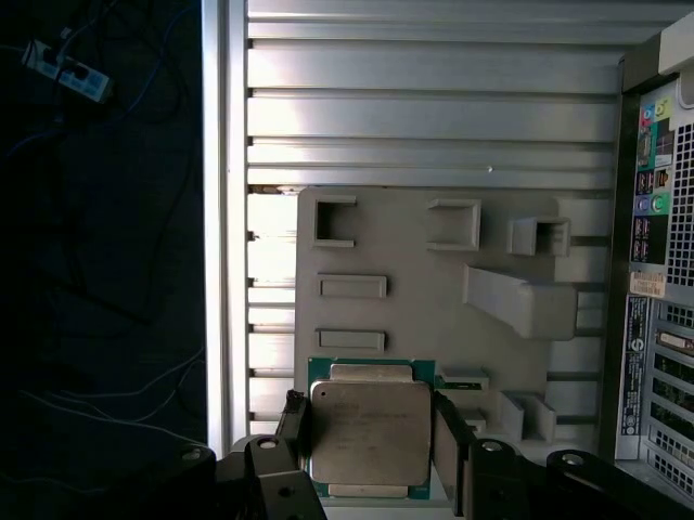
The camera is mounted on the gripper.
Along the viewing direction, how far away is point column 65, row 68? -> approx. 45.5 inches
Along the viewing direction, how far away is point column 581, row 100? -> approx. 14.0 inches
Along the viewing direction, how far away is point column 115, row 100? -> approx. 45.9 inches
